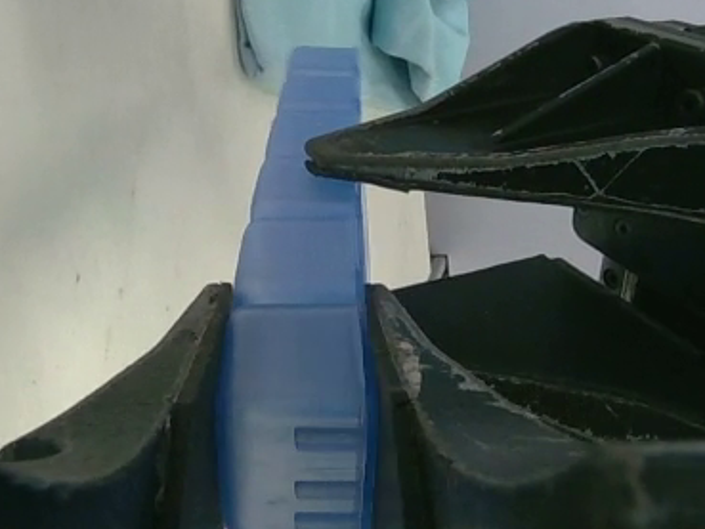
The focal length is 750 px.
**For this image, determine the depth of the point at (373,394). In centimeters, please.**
~10.6 cm.

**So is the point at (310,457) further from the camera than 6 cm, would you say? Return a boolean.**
True

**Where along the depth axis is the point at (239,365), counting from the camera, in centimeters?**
~10.9 cm.

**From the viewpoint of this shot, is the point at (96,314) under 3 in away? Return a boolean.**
False

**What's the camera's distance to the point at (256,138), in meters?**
~0.309 m.

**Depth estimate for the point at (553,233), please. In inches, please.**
~27.8 in.

